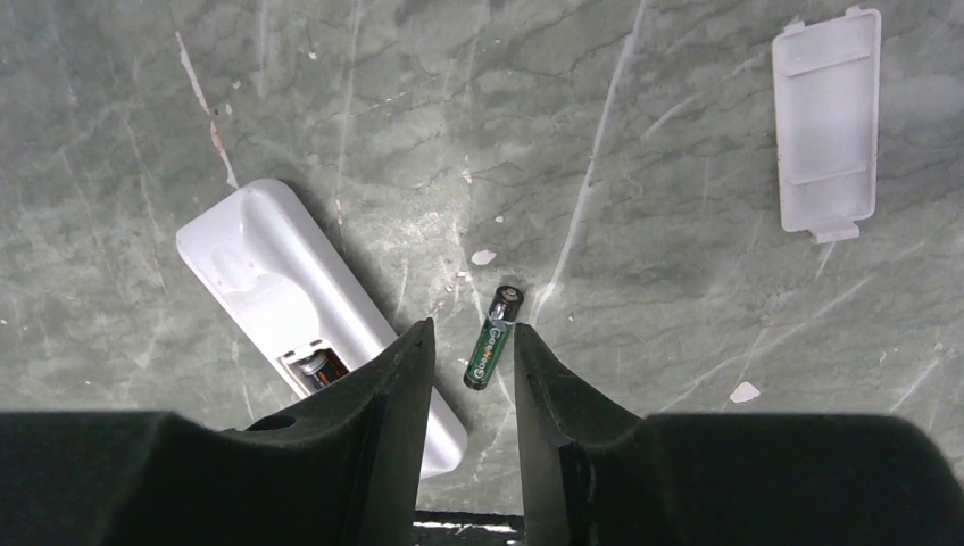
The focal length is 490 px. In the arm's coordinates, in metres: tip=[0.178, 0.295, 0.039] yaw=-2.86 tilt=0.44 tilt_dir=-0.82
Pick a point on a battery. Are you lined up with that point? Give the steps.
Battery: pixel (507, 302)
Spot straight below the gripper: (492, 287)
Gap right in the image ≈ 0.006 m
Gap up in the image ≈ -0.003 m
Image right, in the arm's axes = (cos(yaw), sin(yaw)) = (cos(-2.86), sin(-2.86)) = (-0.961, -0.278)
Image up, in the arm's axes = (-sin(yaw), cos(yaw)) = (0.278, -0.961)
Move = gap right × image right + gap up × image up = 0.006 × (-0.961, -0.278) + (-0.003) × (0.278, -0.961) = (-0.007, 0.001) m
New position = tip + move = (0.178, 0.295) + (-0.007, 0.001) = (0.171, 0.296) m
Distance to move = √((-0.007)² + 0.001²) = 0.007 m
Lined up (within 0.02 m)? 0.007 < 0.02, so yes
